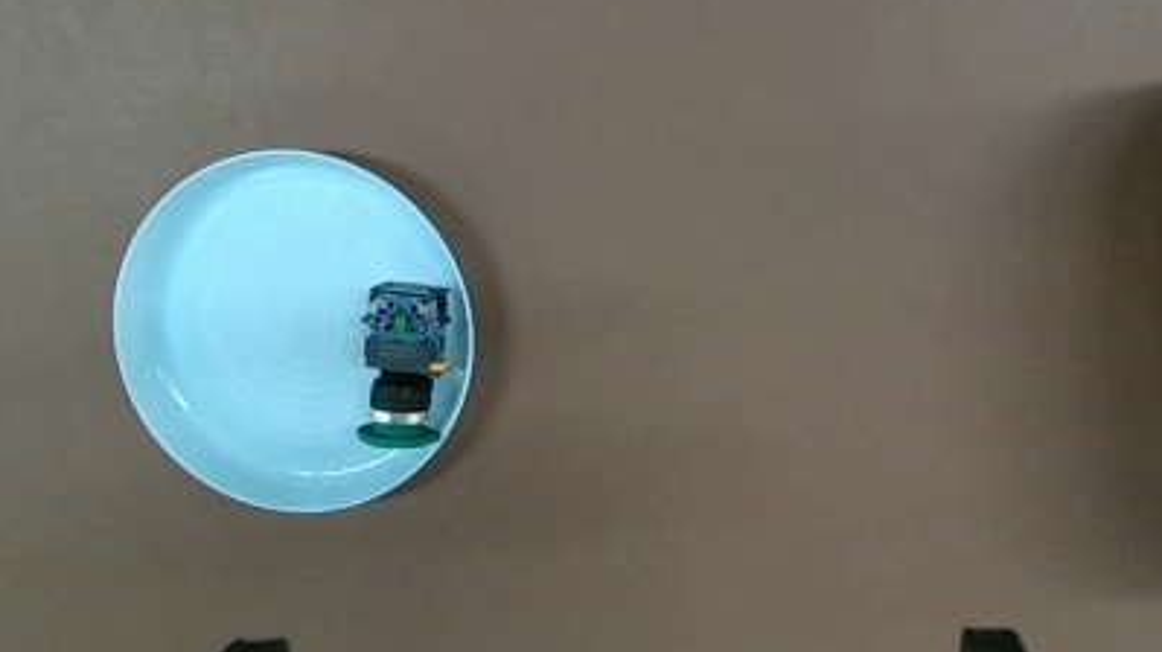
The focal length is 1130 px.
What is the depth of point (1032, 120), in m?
0.538
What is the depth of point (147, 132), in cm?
57.0
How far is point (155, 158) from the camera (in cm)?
57.2
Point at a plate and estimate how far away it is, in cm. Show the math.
Location: (234, 365)
Edge pixels: (115, 333), (476, 333)
Apparent size = 476 − 115 = 361 px
Real size ≈ 18.6 cm
Distance from the camera = focal length × real size / apparent size = 1130 × 18.6 / 361 = 58.2 cm
